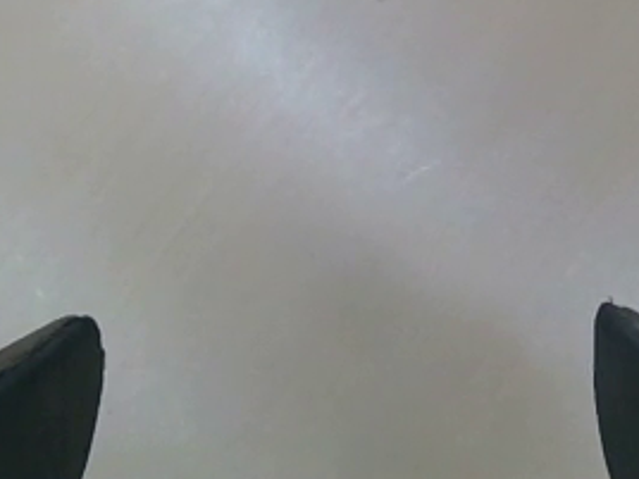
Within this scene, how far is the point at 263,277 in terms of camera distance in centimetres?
31.4

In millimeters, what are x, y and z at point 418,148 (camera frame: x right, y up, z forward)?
(33, 30, 307)

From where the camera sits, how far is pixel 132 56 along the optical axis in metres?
0.332

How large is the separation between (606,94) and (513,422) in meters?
0.108

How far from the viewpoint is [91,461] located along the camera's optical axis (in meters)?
0.320

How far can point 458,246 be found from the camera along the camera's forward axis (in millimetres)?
301

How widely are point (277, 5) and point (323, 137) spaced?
4.9cm

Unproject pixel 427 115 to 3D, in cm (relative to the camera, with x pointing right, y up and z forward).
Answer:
(3.6, 4.1, 30.7)

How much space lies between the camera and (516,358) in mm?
293

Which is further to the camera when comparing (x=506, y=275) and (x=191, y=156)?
(x=191, y=156)

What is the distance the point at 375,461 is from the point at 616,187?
0.115 m

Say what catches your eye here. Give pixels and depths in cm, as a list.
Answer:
- table [349,325]: 30.6 cm

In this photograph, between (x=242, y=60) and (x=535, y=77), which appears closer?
(x=535, y=77)

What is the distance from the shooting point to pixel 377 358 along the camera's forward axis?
0.303 meters

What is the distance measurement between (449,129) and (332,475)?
11.7 centimetres

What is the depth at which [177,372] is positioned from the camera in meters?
0.316

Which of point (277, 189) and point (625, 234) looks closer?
point (625, 234)

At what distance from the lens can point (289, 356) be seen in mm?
309
